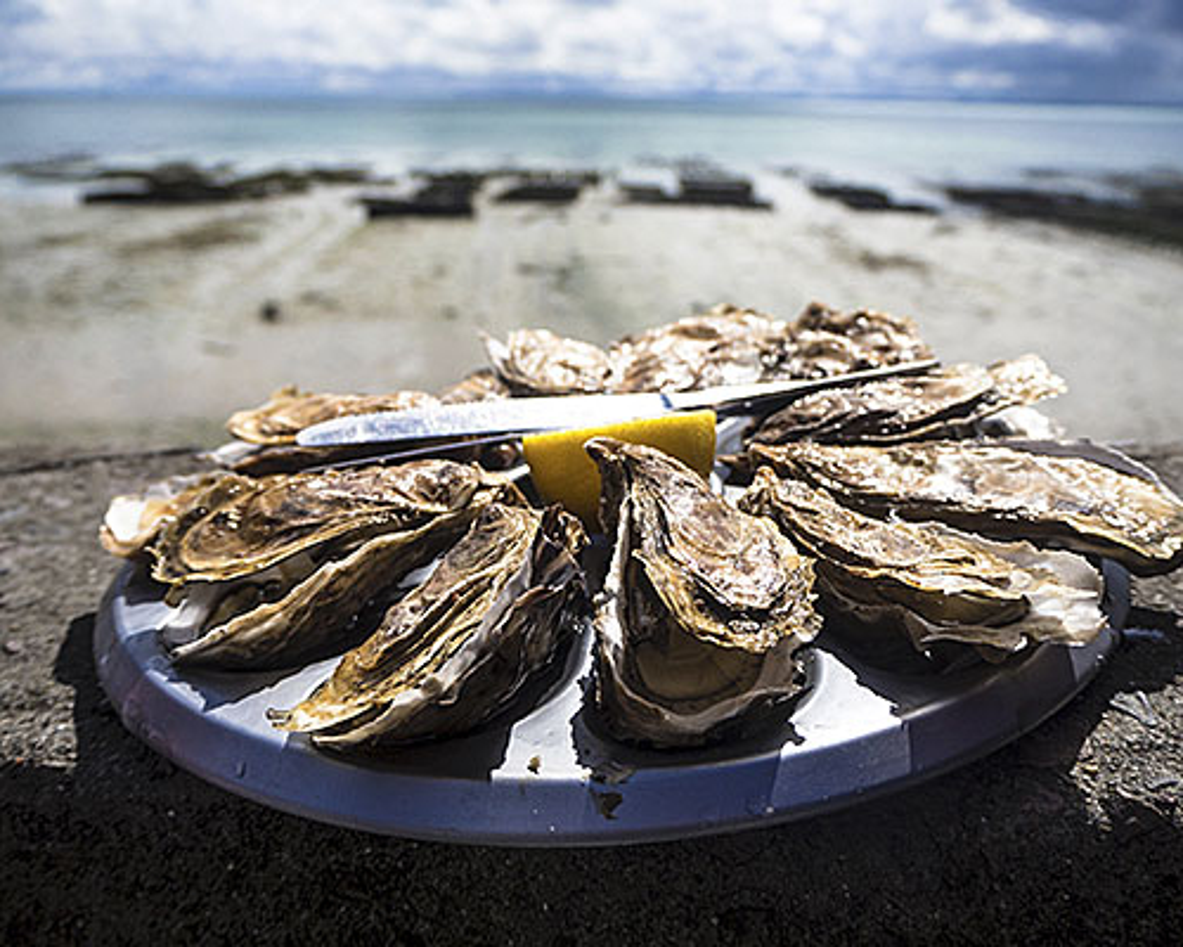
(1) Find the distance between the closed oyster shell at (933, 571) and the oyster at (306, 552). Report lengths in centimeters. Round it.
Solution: about 18 centimeters
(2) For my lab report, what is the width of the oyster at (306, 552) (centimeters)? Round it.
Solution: about 5 centimeters
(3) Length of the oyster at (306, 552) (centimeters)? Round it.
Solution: about 11 centimeters
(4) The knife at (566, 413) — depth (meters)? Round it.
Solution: about 0.34 meters
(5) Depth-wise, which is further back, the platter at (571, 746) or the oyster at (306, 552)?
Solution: the oyster
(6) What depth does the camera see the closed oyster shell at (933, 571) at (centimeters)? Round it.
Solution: about 27 centimeters
